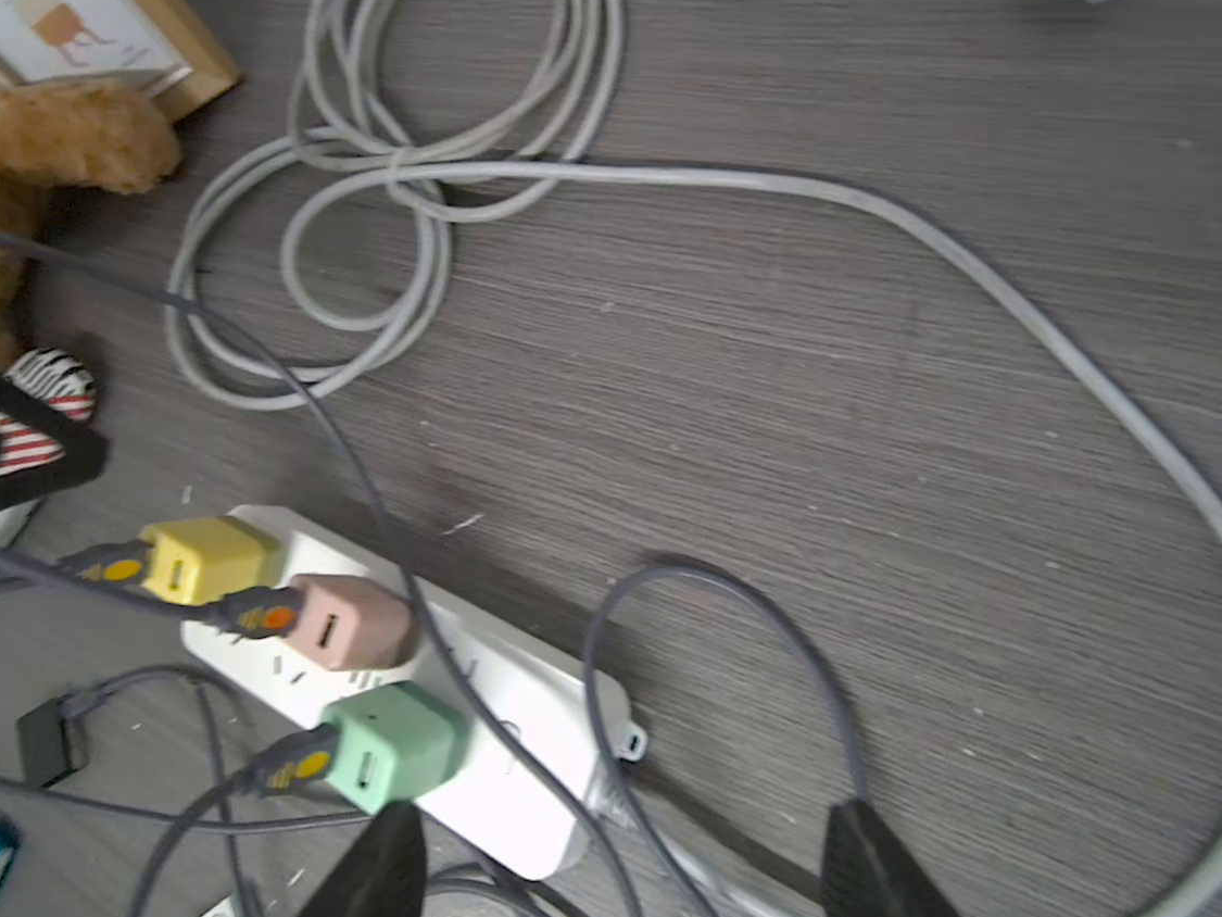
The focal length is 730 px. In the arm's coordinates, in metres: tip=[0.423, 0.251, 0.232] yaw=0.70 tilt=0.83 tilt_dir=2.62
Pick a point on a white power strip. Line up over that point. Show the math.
White power strip: pixel (496, 807)
Where the gripper would land: (827, 721)
Gap right in the image ~ -0.128 m
Gap up in the image ~ -0.033 m
Image right, in the arm's axes = (cos(yaw), sin(yaw)) = (cos(0.70), sin(0.70)) = (0.765, 0.644)
Image up, in the arm's axes = (-sin(yaw), cos(yaw)) = (-0.644, 0.765)
Move = gap right * image right + gap up * image up = -0.128 * (0.765, 0.644) + (-0.033) * (-0.644, 0.765) = (-0.077, -0.108) m
New position = tip + move = (0.423, 0.251) + (-0.077, -0.108) = (0.346, 0.143) m
Length of the move = sqrt((-0.077)**2 + (-0.108)**2) = 0.133 m
Lined up already (within 0.02 m)? 0.133 >= 0.02, so no
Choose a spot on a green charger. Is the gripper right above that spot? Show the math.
Green charger: pixel (403, 735)
Where the gripper would land: (827, 721)
Gap right in the image ~ -0.147 m
Gap up in the image ~ -0.005 m
Image right, in the arm's axes = (cos(yaw), sin(yaw)) = (cos(0.70), sin(0.70)) = (0.765, 0.644)
Image up, in the arm's axes = (-sin(yaw), cos(yaw)) = (-0.644, 0.765)
Move = gap right * image right + gap up * image up = -0.147 * (0.765, 0.644) + (-0.005) * (-0.644, 0.765) = (-0.109, -0.098) m
New position = tip + move = (0.423, 0.251) + (-0.109, -0.098) = (0.314, 0.153) m
Length of the move = sqrt((-0.109)**2 + (-0.098)**2) = 0.147 m
Lined up (within 0.02 m)? 0.147 >= 0.02, so no
